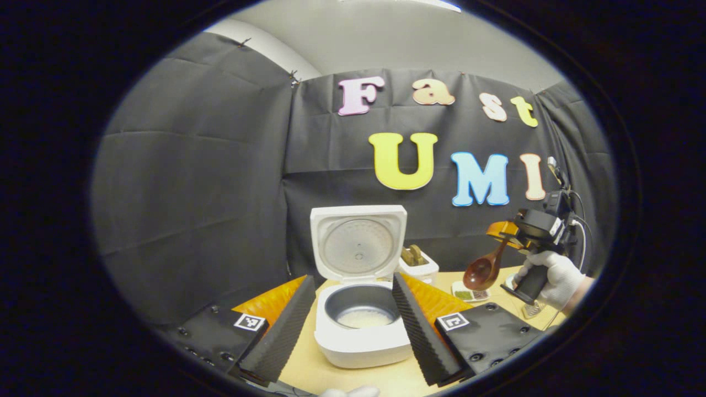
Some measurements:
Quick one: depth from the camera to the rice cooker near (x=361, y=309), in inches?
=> 19.7 in
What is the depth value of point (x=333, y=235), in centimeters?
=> 47.2 cm
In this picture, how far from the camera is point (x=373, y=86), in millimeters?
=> 928 mm
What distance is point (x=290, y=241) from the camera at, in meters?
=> 1.058 m
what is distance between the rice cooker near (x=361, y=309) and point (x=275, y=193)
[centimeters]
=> 82.0 cm
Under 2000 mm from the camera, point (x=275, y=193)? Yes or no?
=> yes
